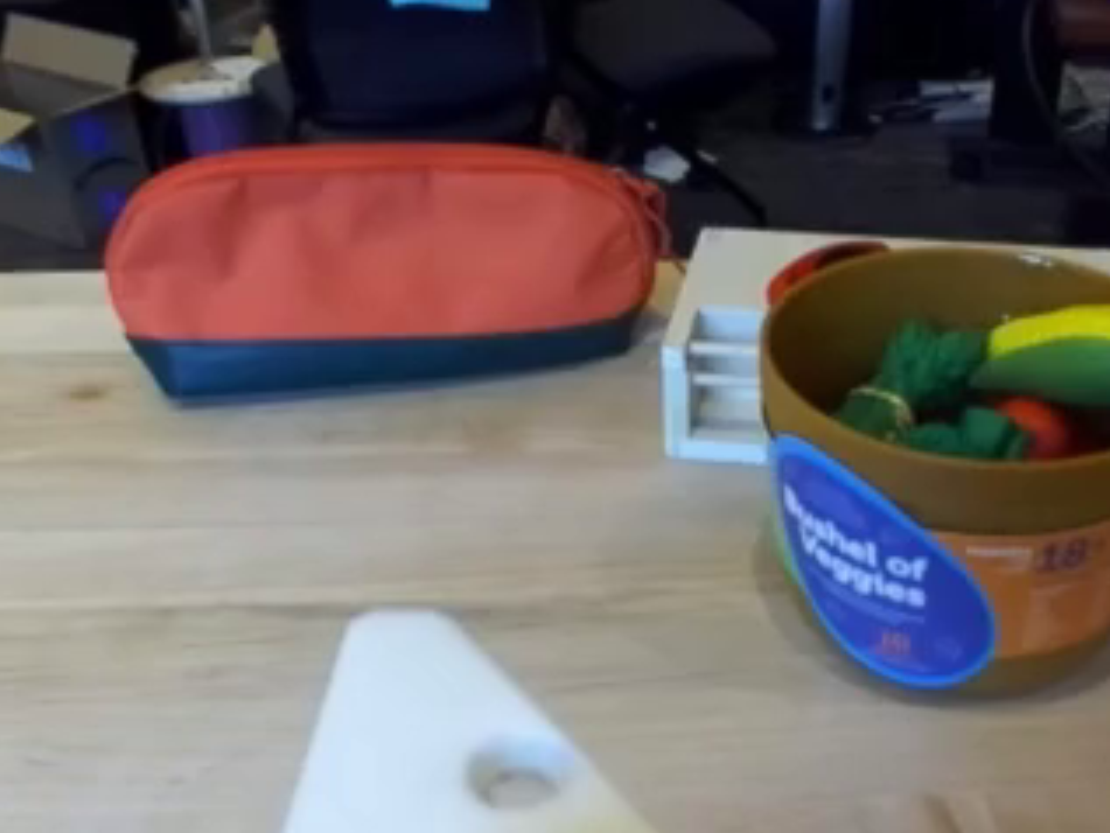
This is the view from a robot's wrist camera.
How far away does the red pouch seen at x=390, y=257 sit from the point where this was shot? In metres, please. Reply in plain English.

From the viewpoint of this photo, the red pouch seen at x=390, y=257 is 0.552 metres away.

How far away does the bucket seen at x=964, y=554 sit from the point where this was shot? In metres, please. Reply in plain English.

From the viewpoint of this photo, the bucket seen at x=964, y=554 is 0.358 metres away.

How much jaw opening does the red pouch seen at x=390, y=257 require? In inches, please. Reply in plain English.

The width of the red pouch seen at x=390, y=257 is 4.1 inches.

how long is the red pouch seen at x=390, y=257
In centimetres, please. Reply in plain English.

Judging from the image, the red pouch seen at x=390, y=257 is about 24.2 centimetres long.

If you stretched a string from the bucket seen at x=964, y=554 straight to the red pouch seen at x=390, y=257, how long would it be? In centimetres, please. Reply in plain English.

The bucket seen at x=964, y=554 and the red pouch seen at x=390, y=257 are 30.3 centimetres apart.

